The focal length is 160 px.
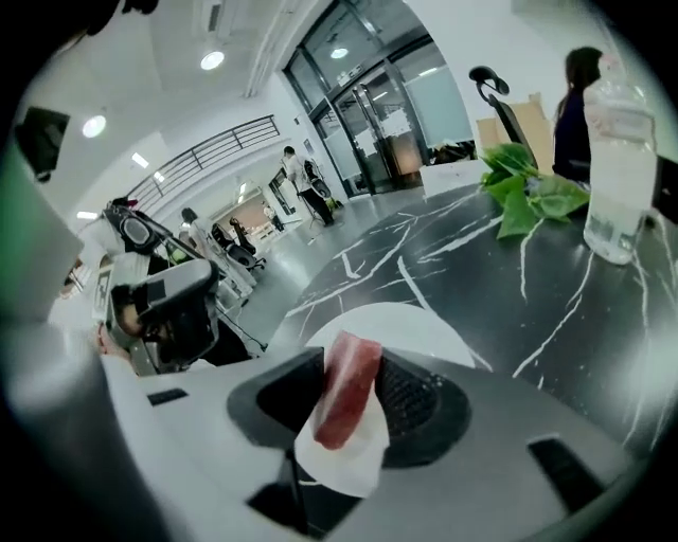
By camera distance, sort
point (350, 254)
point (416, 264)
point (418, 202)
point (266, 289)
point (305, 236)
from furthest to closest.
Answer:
point (305, 236)
point (266, 289)
point (418, 202)
point (350, 254)
point (416, 264)

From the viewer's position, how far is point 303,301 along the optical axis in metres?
0.247

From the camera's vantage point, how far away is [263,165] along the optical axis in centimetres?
408.6

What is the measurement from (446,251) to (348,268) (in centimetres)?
15.3

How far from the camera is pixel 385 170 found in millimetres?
3306

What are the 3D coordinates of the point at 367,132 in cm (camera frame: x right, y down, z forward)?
(51.7, -299.6, 288.0)

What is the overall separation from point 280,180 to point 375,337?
549.1cm

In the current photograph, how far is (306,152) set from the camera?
12.917 ft

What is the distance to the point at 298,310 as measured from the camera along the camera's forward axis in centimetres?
23.3

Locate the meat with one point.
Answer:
(345,390)

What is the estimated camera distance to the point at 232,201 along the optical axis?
426.2 centimetres

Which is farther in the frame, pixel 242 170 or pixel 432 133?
pixel 242 170

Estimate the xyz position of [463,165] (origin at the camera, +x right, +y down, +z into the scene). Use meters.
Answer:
(1.629, -1.401, 1.643)

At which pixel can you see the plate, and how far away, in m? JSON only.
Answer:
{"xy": [415, 322], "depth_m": 0.129}

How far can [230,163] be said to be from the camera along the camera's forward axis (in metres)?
3.230

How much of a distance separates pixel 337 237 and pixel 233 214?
159.62 inches

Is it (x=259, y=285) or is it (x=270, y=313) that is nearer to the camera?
(x=270, y=313)

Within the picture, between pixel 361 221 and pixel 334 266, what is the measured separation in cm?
253.3

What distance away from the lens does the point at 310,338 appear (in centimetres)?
17.7
